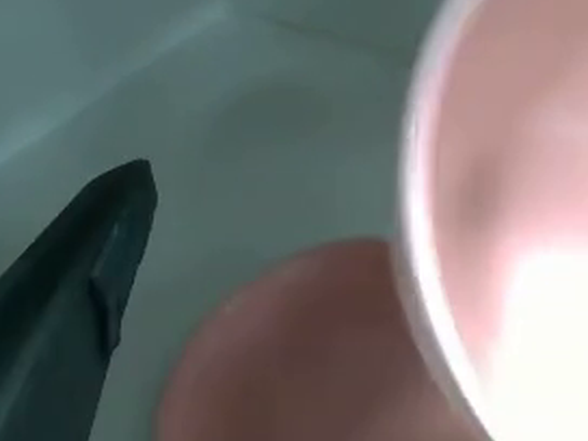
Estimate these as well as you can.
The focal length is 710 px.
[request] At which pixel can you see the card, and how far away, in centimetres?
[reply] not in the image
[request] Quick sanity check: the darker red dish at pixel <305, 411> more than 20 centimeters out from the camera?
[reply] yep
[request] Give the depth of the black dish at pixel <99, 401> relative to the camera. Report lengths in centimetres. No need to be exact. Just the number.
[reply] not found
